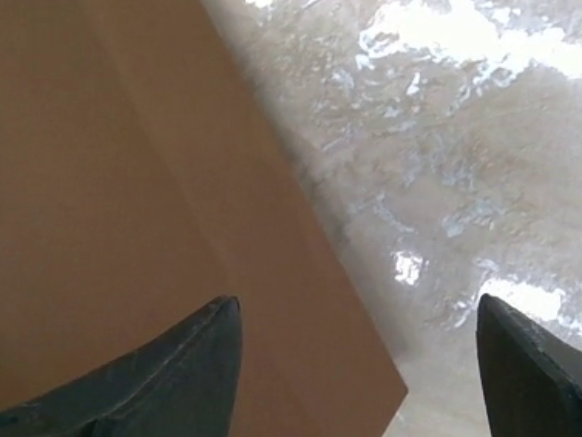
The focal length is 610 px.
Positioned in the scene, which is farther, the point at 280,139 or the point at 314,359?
the point at 280,139

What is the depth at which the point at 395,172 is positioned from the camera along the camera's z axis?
0.256 meters

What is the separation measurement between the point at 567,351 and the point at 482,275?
0.158m

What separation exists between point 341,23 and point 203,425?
0.599 feet

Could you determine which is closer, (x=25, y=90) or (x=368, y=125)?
(x=25, y=90)

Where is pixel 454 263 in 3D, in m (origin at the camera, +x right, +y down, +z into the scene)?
(0.071, 0.019, 0.256)

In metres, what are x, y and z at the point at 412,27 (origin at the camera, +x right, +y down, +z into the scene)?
(0.049, -0.077, 0.241)

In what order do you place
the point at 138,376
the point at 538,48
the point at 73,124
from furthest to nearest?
1. the point at 538,48
2. the point at 73,124
3. the point at 138,376

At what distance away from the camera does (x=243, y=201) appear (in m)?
0.225

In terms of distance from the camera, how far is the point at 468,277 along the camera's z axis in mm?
256

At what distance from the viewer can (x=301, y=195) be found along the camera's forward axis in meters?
0.257

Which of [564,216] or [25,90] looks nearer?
[25,90]

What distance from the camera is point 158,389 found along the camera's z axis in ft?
0.301

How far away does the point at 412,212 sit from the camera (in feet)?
0.844

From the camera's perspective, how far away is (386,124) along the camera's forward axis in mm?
253

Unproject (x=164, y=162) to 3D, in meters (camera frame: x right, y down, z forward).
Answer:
(-0.040, -0.018, 0.201)

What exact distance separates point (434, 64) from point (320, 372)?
129 mm

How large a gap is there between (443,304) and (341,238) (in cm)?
5.4

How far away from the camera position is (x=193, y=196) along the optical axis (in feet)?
0.672

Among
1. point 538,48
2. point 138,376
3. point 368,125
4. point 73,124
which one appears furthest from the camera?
point 368,125

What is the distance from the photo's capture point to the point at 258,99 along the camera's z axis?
0.877 feet

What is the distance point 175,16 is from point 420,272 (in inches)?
5.63

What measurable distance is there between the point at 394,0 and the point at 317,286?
11.8cm
